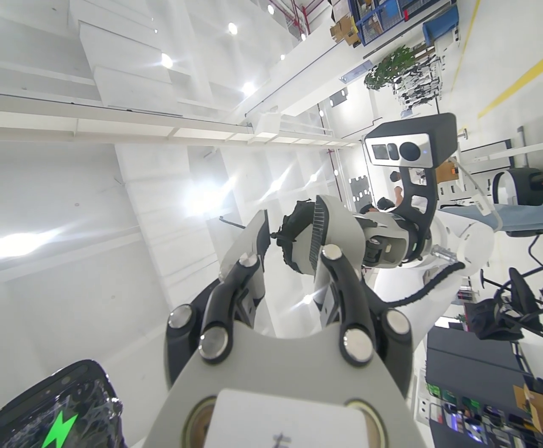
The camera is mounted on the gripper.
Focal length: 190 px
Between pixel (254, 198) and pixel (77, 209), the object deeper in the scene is pixel (254, 198).
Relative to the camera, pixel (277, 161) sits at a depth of 20 feet.
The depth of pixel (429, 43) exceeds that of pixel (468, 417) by 2 feet.
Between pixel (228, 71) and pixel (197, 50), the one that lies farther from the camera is pixel (228, 71).
